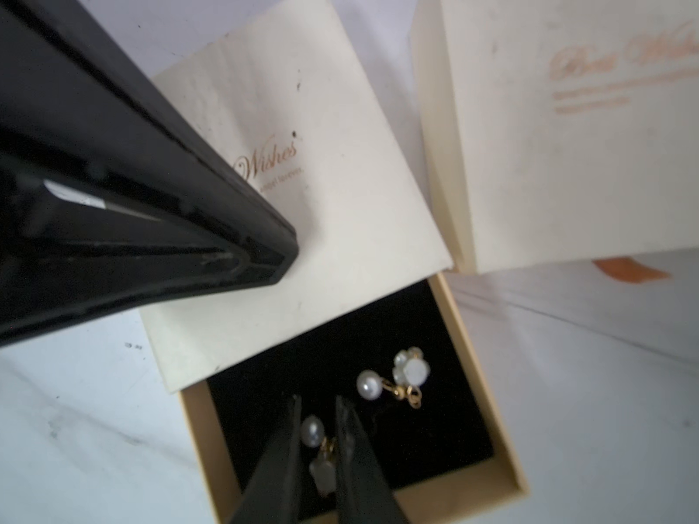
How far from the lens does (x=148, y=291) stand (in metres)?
0.063

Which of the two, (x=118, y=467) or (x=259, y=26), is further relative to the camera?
(x=118, y=467)

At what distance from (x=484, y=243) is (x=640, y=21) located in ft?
0.231

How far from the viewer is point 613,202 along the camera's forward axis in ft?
0.283

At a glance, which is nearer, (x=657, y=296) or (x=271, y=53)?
(x=271, y=53)

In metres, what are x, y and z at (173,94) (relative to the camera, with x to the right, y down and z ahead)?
(-0.057, -0.051, 0.088)

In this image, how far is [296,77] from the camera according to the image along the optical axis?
3.46 inches

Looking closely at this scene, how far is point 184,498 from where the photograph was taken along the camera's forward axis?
4.73 inches

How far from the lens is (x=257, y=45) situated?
88 mm

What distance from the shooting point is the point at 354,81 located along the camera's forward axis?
3.45 inches

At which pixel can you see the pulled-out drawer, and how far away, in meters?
(466,358), 0.092 meters

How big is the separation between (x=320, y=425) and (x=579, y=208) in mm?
96

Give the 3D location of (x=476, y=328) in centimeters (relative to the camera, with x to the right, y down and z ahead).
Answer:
(4.8, 2.4, 12.1)

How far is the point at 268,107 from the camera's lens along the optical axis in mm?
88

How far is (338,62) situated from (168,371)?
0.336 ft

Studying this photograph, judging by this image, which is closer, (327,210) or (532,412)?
(327,210)

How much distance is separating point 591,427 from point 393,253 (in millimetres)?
102

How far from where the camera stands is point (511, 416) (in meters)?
0.121
